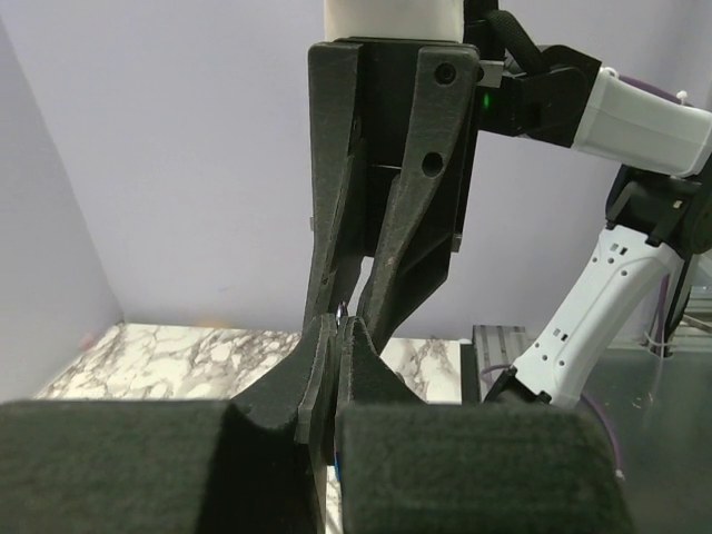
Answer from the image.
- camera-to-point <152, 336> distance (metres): 0.870
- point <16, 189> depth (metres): 0.705
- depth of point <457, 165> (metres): 0.171
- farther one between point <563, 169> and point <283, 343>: point <283, 343>
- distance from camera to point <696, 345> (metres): 0.730
